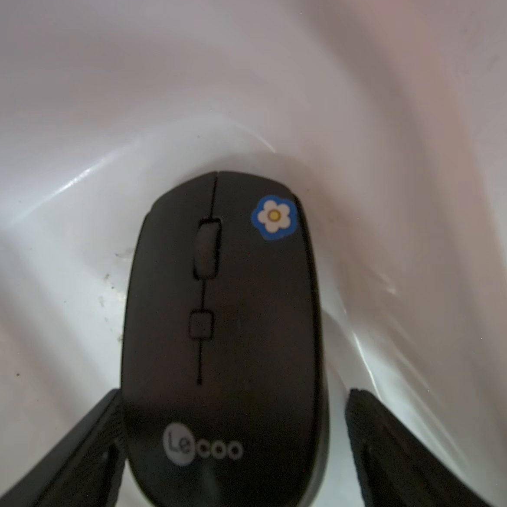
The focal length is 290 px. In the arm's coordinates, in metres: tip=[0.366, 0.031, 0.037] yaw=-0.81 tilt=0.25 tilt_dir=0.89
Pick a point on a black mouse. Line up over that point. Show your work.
Black mouse: pixel (263, 449)
Going straight down, the gripper lands at: (238, 407)
Gap right in the image: about 0.007 m
Gap up in the image: about 0.011 m, ignoring height (the point only appears below the landing spot because of the viewpoint)
Image right, in the arm's axes = (cos(yaw), sin(yaw)) = (cos(-0.81), sin(-0.81)) = (0.689, -0.724)
Image up, in the arm's axes = (-sin(yaw), cos(yaw)) = (0.724, 0.689)
Move = gap right * image right + gap up * image up = 0.007 * (0.689, -0.724) + 0.011 * (0.724, 0.689) = (0.013, 0.003) m
Target = tip + move = (0.366, 0.031) + (0.013, 0.003) = (0.379, 0.034) m
Distance to move = sqrt(0.013^2 + 0.003^2) = 0.013 m
Already lined up (within 0.02 m)? 0.013 < 0.02, so yes
